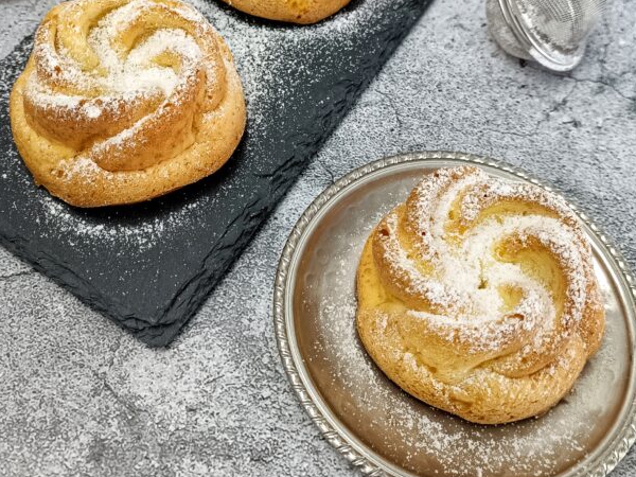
[request] Is the small silver saucer near (418,427) nearer to the camera than the rectangular slate board near (277,95), or the other way round?
[reply] The small silver saucer, it seems.
[request] Is point (214,123) nearer to the camera than point (608,53), or the other way round?
[reply] Point (214,123), it seems.
[request] So how far away from us is point (140,192) in this picture? A rough figure will do.
[reply] I'd estimate 44 centimetres.
[request] Checking: how far is point (121,264) from my camera right now? A rough figure will do.
[reply] 44 centimetres.
[request] In the actual world, the small silver saucer near (418,427) is how far from the rectangular slate board near (277,95)? A rough figure will do.
[reply] Around 15 centimetres, point to point.
